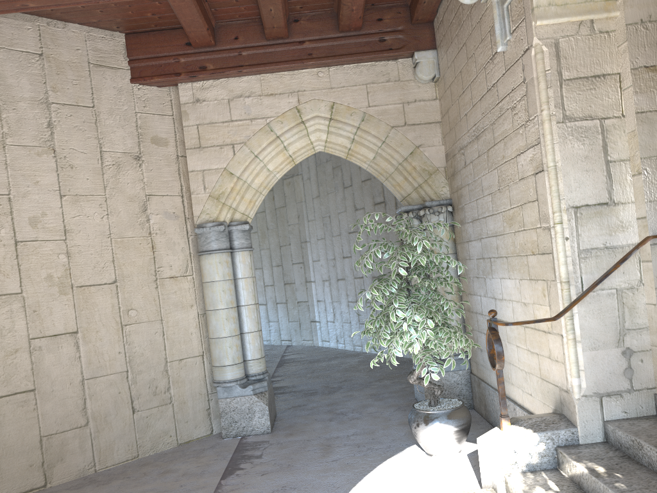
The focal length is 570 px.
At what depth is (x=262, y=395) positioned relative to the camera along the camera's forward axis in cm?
468

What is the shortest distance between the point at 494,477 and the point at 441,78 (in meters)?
3.10

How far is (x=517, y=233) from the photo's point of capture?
3.23 meters

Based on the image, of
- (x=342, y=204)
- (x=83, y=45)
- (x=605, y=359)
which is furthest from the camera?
(x=342, y=204)

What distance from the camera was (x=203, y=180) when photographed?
468 cm

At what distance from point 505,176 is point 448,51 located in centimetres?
142

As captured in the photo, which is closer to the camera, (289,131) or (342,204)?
(289,131)

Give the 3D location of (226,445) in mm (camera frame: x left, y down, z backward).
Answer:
(797, 1349, -4455)

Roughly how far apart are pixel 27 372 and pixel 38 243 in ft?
2.94

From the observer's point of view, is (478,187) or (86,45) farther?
(86,45)

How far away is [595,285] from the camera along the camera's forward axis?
2.61m

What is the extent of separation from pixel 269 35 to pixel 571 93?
2.60m

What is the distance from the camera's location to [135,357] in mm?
4407

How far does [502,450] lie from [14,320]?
322 cm

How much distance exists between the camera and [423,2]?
13.8ft

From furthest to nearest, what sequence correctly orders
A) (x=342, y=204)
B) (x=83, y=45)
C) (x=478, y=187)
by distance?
(x=342, y=204) > (x=83, y=45) > (x=478, y=187)

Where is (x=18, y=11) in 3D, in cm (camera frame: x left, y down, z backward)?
(176, -148, -322)

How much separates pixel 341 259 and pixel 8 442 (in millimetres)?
5604

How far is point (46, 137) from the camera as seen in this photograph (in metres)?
4.08

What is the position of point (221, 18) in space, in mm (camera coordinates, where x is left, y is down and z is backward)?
(841, -1999, -4475)

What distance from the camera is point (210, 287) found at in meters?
4.64

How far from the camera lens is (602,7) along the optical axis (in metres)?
2.67

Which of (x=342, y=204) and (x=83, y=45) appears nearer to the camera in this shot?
(x=83, y=45)
